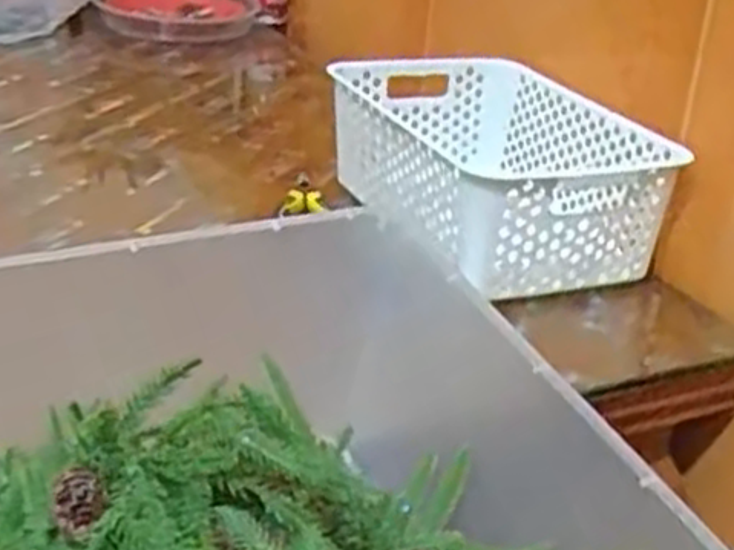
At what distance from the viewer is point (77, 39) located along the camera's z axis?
158.2 centimetres

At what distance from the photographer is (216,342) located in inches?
23.93

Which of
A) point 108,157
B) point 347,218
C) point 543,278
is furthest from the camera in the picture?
point 108,157

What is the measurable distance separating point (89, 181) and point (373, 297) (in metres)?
0.521

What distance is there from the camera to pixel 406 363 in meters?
0.680

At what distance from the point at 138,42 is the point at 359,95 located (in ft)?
2.234

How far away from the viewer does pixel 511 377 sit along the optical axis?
0.710 m

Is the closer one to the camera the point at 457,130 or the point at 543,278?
the point at 543,278

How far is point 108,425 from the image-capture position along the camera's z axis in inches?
16.91

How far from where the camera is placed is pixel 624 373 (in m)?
0.779

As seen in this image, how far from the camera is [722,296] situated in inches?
34.36

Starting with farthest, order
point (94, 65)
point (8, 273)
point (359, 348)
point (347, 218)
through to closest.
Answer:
point (94, 65), point (359, 348), point (347, 218), point (8, 273)

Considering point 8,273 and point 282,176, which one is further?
point 282,176

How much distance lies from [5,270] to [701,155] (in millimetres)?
591

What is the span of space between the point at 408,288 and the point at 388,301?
0.047 feet

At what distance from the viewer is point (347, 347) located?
25.73 inches

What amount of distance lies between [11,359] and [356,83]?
22.08 inches

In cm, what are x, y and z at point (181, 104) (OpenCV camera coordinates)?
(-23.2, -21.3, 133.2)

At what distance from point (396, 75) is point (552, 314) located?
1.162 feet

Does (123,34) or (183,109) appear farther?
(123,34)

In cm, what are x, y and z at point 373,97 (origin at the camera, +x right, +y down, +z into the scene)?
(0.6, -17.5, 104.1)

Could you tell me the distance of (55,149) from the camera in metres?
1.141

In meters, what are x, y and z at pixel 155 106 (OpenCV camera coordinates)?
(-0.265, -0.212, 1.336)
